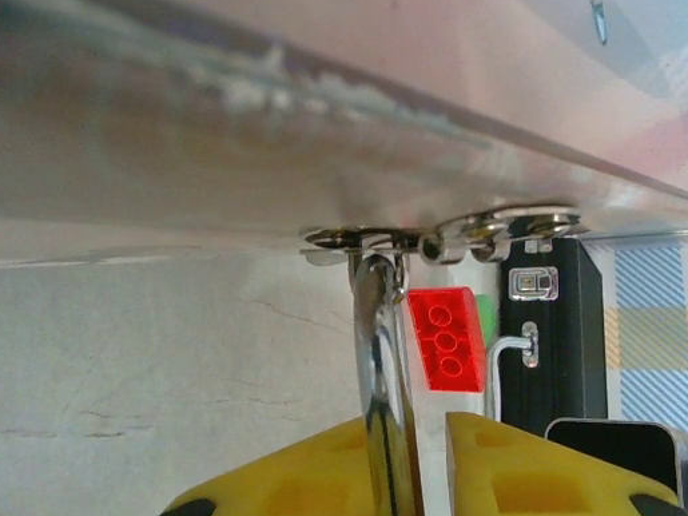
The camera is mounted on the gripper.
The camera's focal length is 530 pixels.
- The red block — how wide is it in reality? Use inches. Reply in plain English.
- 1.4 in wide.
- Can you tell how far the silver shackle is from the camera? Use inches. Reply in plain English.
- 2.7 in, roughly.
